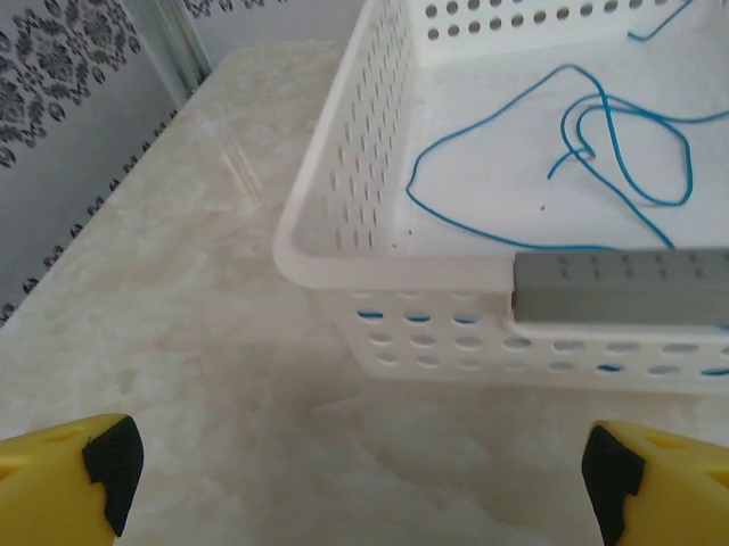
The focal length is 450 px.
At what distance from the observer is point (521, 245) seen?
0.208 m

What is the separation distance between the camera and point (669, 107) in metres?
0.246

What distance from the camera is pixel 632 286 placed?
3.68 inches

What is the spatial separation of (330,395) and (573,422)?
0.091 meters

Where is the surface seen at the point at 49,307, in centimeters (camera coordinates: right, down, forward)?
(-18.2, 1.8, 26.2)

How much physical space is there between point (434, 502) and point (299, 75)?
35.5 cm

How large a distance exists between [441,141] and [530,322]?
19.2 cm

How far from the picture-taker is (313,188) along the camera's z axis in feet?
0.471

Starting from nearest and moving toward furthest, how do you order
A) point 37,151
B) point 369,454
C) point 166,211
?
point 369,454 → point 166,211 → point 37,151

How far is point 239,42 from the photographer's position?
1.501 feet

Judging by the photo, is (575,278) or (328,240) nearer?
(575,278)

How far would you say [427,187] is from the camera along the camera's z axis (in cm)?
25.1

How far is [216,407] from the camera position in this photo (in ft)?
0.632

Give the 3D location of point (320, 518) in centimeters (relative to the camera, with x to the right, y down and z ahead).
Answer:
(-1.3, 8.4, 15.5)

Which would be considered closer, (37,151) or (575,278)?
(575,278)

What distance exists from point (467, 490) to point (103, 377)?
17.7cm

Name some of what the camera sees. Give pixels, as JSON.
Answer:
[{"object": "blue cable", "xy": [597, 173]}]

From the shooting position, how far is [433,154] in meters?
0.269
